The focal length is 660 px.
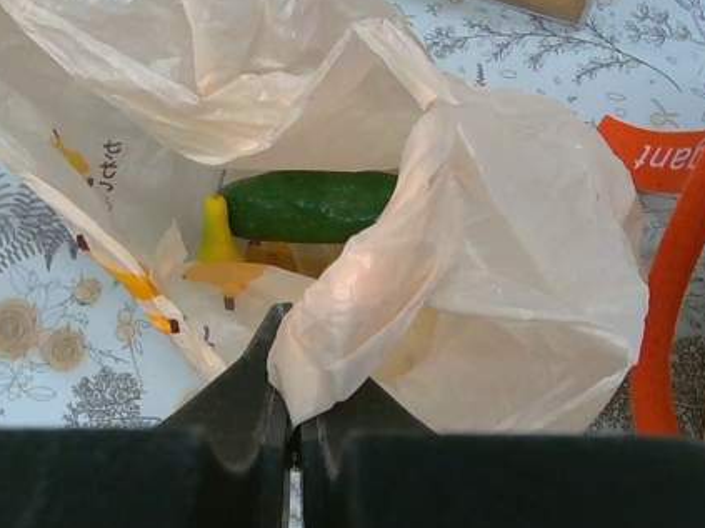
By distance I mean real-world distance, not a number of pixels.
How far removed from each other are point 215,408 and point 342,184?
27.2 centimetres

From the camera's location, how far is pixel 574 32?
0.428m

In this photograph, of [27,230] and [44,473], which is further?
[27,230]

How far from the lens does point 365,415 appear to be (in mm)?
87

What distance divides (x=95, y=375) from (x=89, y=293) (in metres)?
0.053

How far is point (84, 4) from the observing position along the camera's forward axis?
0.697ft

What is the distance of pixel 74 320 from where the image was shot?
412mm

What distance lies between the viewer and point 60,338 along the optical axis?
41.0cm

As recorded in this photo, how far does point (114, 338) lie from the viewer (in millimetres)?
407

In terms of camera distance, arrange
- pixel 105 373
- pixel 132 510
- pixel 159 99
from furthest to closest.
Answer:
pixel 105 373 > pixel 159 99 > pixel 132 510

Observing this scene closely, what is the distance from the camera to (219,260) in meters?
0.340

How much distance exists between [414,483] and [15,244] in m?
0.457

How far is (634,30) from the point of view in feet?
1.393

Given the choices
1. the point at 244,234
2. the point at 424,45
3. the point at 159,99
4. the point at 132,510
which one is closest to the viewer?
the point at 132,510

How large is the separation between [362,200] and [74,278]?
0.674ft

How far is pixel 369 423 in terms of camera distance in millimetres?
84

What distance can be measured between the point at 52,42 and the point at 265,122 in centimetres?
7.4

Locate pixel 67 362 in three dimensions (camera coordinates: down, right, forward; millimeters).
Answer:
(63, -181, 406)

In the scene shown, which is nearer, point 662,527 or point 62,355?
point 662,527

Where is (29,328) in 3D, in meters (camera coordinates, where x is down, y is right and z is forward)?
(0.043, -0.211, 0.413)

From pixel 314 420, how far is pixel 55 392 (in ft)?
1.218

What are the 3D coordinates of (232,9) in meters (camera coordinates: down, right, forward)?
(-0.089, -0.042, 0.221)

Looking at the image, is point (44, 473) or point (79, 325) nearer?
point (44, 473)
